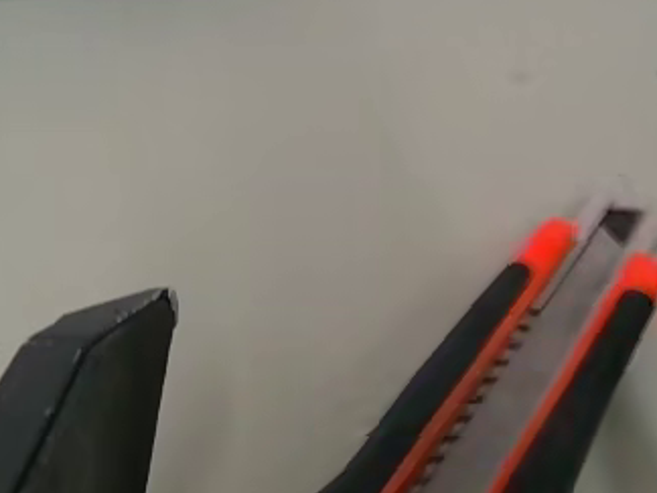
Operator: So is the spot at column 501, row 317 further from the camera than 4 inches, would you say?
Robot: Yes.
Operator: Could you check which is nearer to the camera, the long orange-and-black utility knife @ column 483, row 477 or the spot at column 540, row 207?
Robot: The long orange-and-black utility knife @ column 483, row 477.
Operator: Of the spot at column 161, row 378 and the spot at column 41, row 435, which sits deeper in the scene?
Robot: The spot at column 161, row 378.
Operator: If you stretched a string from the long orange-and-black utility knife @ column 483, row 477 straight to the spot at column 540, row 207, how long would it be? Give it in inches. Round it. Don't use digits.
Robot: Three inches.
